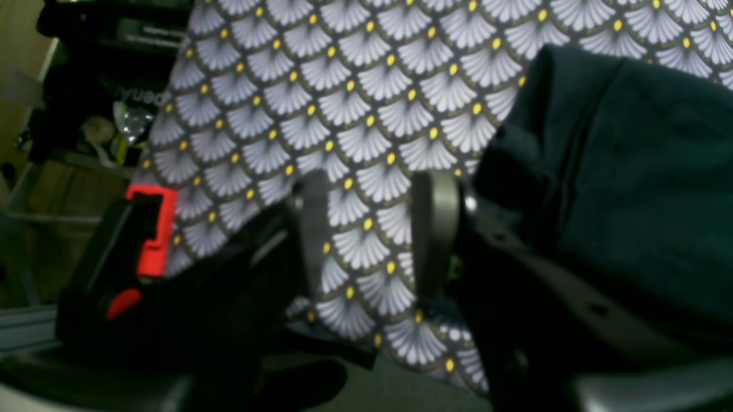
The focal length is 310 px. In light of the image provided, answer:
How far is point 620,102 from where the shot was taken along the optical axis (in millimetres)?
154

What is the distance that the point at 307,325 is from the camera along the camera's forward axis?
0.176m

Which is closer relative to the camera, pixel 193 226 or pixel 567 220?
pixel 567 220

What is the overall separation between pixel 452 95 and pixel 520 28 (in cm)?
5.4

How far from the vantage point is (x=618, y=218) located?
5.91 inches

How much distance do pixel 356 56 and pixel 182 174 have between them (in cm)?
13.6

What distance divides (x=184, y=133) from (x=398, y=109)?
5.64 inches

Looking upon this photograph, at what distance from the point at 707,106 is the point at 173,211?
30.0 cm

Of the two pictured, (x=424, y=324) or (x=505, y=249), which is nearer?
(x=505, y=249)

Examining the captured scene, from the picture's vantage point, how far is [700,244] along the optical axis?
0.142 meters

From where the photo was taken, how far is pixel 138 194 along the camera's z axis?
0.199 metres

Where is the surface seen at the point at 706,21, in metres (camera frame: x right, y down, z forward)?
(0.175, -0.099, 0.158)

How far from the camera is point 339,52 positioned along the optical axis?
19.5 centimetres

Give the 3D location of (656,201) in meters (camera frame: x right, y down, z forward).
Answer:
(0.137, -0.004, 0.149)

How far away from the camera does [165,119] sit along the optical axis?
0.695 ft

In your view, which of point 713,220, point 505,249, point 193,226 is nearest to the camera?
point 505,249

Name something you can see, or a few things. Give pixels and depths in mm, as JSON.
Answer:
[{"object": "T-shirt", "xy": [630, 172], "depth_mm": 152}]

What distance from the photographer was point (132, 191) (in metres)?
0.201
